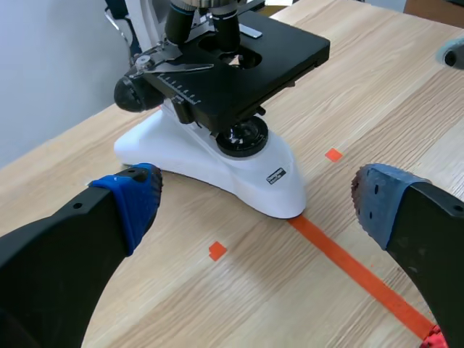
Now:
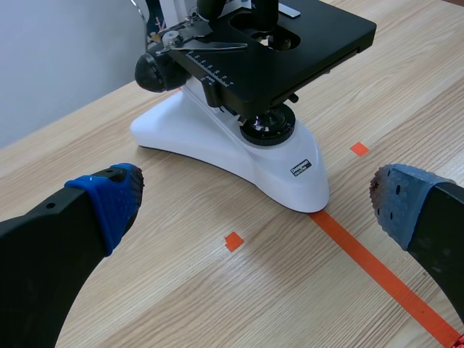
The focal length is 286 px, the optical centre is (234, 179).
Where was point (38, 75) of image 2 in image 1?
[25, 100]
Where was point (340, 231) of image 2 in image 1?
[318, 234]
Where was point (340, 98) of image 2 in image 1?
[314, 107]
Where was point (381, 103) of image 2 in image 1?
[353, 110]
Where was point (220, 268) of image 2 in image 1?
[205, 278]
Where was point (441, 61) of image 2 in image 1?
[406, 68]
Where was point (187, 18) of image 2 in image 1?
[158, 43]
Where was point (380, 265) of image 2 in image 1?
[357, 264]
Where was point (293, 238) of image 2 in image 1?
[274, 244]
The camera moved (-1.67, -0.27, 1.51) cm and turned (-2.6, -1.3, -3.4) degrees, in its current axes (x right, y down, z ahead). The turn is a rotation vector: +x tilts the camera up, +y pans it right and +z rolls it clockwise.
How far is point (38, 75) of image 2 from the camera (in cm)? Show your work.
Same point in image 1: (25, 100)
Lens distortion: small
Corrected for the turn = (25, 100) rotated by (2.6, 1.3, 3.4) degrees = (37, 75)
Shift in x = 37 - 38 = -1 px, too small to triangulate
Depth ≈ 113.3 cm
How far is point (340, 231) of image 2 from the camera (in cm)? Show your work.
Same point in image 1: (318, 234)
Lens distortion: small
Corrected for the turn = (318, 234) rotated by (2.6, 1.3, 3.4) degrees = (321, 226)
Shift in x = 321 - 340 = -19 px
Pixels from centre = 321 - 234 = 87 px
Depth = (focal length · move right - pixels from centre · move ahead) / shift = (286 · (-1.67) - 87 · 1.51) / (-19) = (-477.62 - 131.37) / (-19) = -608.99 / (-19) = 32.1 cm
